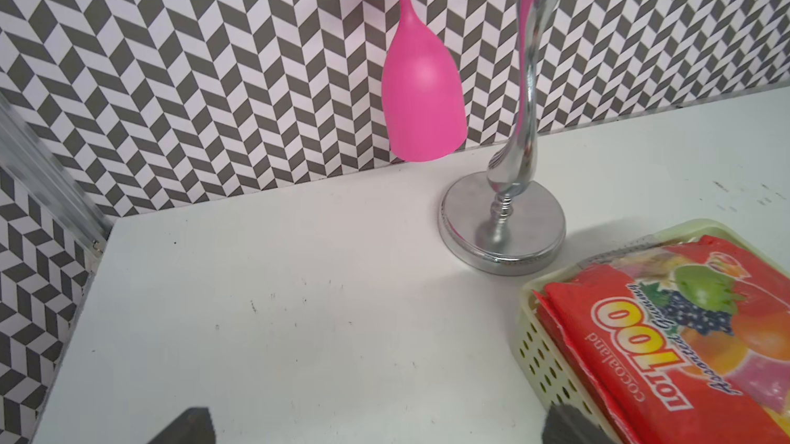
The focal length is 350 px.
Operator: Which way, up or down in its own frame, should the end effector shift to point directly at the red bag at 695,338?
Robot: down
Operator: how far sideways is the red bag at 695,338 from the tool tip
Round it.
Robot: 21 centimetres to the right
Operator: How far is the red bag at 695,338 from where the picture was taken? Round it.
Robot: 23 centimetres
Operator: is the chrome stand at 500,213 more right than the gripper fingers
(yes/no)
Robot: yes
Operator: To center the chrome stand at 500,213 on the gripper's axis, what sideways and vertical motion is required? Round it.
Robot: 16 centimetres to the right, 9 centimetres down
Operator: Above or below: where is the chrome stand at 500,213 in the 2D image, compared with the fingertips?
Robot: above
